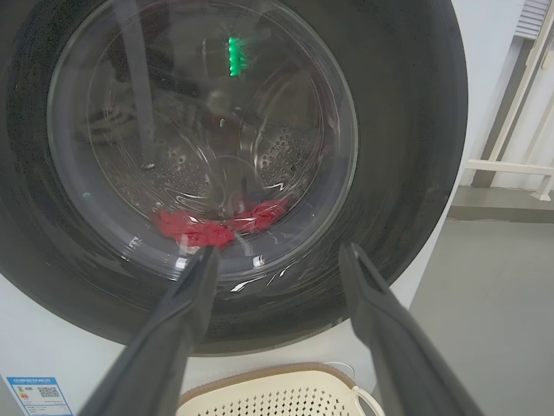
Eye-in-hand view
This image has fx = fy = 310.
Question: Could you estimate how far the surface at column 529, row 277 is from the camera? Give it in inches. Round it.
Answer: 42 in

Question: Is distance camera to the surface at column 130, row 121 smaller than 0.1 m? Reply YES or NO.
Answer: NO

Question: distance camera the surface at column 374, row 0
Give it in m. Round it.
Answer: 0.25 m

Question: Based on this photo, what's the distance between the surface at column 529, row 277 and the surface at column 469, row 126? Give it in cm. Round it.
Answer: 105 cm

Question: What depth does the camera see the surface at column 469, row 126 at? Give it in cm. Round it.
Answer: 36 cm

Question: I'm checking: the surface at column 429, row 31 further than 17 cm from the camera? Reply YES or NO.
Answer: YES

